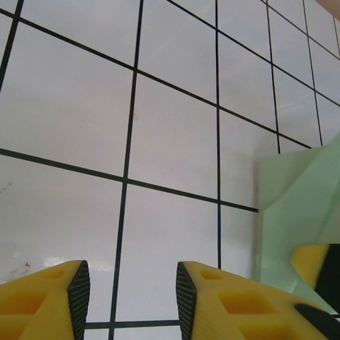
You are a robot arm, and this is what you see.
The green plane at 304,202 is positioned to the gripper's right.
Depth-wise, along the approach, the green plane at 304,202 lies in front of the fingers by one hundred seventy millimetres.
